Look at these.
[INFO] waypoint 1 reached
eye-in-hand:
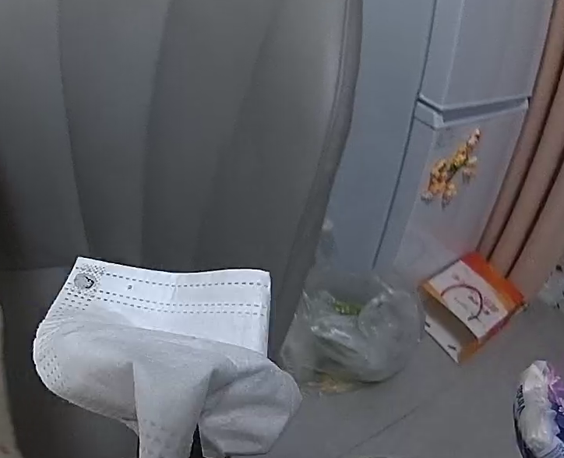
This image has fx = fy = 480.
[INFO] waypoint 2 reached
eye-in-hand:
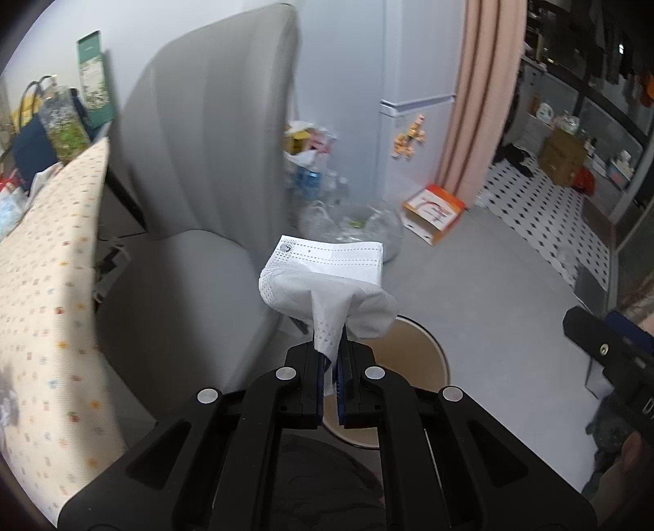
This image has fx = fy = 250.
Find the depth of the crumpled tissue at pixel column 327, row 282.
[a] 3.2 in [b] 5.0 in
[b] 5.0 in
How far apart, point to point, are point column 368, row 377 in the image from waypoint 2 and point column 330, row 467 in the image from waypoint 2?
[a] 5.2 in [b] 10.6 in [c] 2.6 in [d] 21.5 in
[b] 10.6 in
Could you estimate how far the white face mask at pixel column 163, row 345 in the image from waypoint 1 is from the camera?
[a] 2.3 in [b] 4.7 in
[b] 4.7 in
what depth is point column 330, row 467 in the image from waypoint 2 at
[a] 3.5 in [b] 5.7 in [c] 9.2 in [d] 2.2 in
[c] 9.2 in
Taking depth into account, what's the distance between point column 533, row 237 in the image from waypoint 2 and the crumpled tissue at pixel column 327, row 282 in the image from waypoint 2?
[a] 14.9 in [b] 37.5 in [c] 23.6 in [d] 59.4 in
[d] 59.4 in
